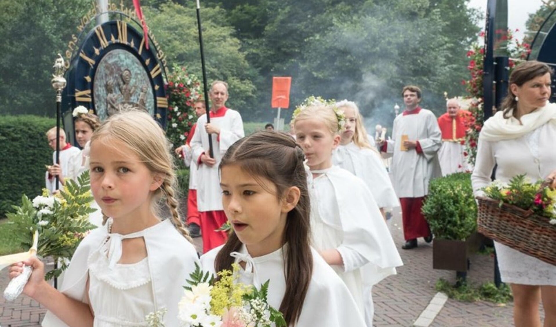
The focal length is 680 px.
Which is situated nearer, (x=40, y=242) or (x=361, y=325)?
(x=361, y=325)

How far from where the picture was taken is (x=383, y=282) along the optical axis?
7.91 metres

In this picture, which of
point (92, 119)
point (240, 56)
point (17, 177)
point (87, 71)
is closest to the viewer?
point (92, 119)

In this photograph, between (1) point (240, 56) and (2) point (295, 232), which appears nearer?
(2) point (295, 232)

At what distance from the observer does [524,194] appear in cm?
428

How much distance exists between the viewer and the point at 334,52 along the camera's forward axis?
36.6 metres

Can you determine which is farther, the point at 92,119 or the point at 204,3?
the point at 204,3

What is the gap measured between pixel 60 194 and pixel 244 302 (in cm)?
186

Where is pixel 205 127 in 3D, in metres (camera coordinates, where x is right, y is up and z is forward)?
(-0.86, 0.43, 8.16)

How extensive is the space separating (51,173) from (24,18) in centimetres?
1494

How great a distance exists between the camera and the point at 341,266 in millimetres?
3561

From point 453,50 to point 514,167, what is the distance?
4135 centimetres

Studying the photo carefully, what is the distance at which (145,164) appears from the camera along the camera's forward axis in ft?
8.84

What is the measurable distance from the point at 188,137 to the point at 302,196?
7987 mm

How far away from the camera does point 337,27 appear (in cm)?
3662

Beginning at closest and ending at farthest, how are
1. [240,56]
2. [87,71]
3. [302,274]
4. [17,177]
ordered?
[302,274] → [87,71] → [17,177] → [240,56]

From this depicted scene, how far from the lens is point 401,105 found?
39031 mm

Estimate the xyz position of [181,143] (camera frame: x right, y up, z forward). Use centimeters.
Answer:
(-180, 38, 1280)

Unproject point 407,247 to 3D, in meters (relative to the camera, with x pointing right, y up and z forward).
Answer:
(1.86, -1.20, 9.81)

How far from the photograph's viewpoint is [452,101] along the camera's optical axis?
11.9 metres

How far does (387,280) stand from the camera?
26.2ft

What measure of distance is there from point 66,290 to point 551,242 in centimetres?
287

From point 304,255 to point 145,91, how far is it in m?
7.66
